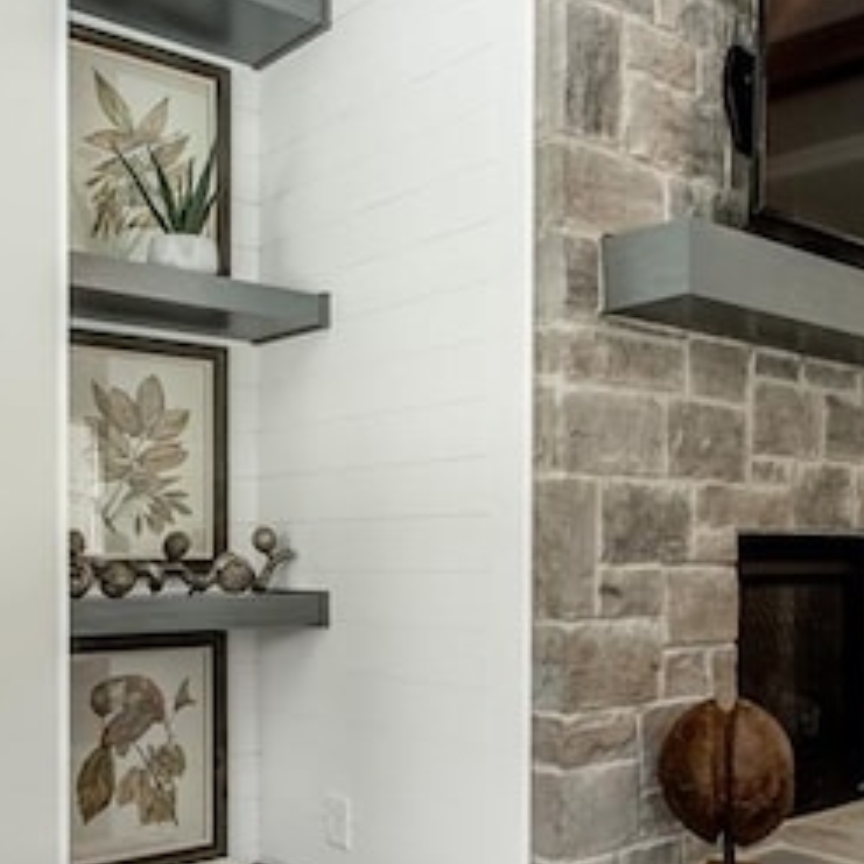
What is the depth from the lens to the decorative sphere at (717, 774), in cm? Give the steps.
Edges: (740, 698), (740, 848)
Real size parallel to the image plane ≈ 28.7 cm
Size in the image = 848 - 698 = 150 px
Focal length ≈ 1150 px
Depth = focal length · real size / size in the image = 1150 · 28.7 / 150 = 220.0 cm
